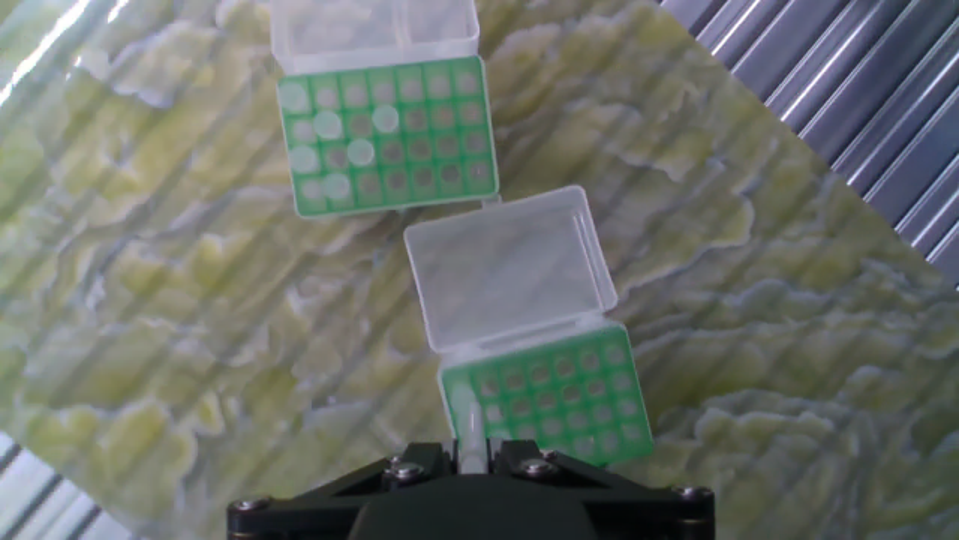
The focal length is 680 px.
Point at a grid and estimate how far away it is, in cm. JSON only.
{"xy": [387, 126], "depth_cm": 39.6}
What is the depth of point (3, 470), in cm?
54.5
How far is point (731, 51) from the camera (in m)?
0.55
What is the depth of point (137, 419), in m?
0.55
